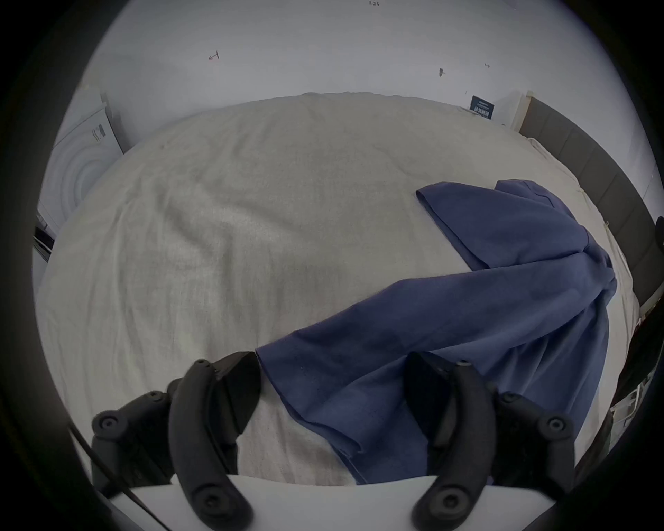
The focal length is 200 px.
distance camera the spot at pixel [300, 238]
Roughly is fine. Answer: About 15 cm.
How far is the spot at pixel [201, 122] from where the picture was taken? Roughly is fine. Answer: The spot at pixel [201, 122] sits about 40 cm away.
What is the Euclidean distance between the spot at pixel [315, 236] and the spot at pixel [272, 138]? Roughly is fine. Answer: The distance is about 22 cm.
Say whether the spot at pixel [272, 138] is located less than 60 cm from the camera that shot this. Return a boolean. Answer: true
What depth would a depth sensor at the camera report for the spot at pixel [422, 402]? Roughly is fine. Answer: I'd estimate 8 cm.
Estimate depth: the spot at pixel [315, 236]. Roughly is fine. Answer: Around 15 cm.
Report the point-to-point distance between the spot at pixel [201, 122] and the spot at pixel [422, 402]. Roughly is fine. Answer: Best guess: 75 cm.
